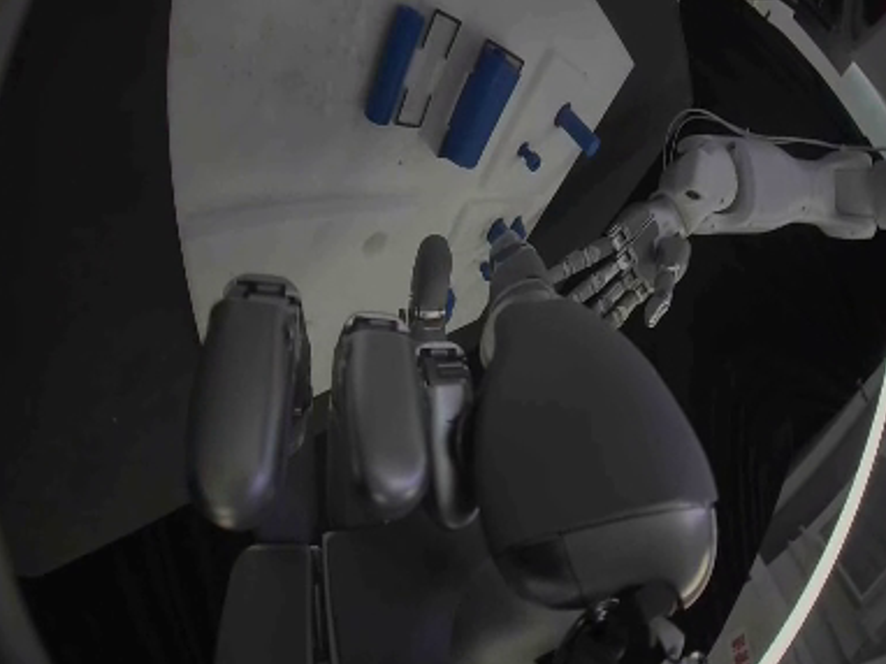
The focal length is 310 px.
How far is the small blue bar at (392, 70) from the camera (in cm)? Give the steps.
True size ≈ 5.2 cm
Edges: (375, 123), (413, 10)
Size in pixels = √((413 − 375)² + (123 − 10)²) = 119 px
Distance = focal length × true size ÷ size in pixels = 310 × 5.2 ÷ 119 = 13.5 cm
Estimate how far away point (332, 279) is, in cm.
23.1
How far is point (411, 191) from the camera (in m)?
0.231
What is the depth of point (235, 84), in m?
0.100
